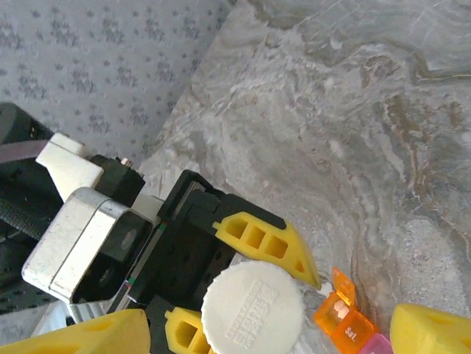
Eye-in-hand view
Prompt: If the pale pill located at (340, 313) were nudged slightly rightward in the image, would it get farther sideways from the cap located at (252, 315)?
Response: yes

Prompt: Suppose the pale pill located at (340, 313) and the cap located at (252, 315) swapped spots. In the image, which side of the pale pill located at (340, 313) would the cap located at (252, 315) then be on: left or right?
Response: right

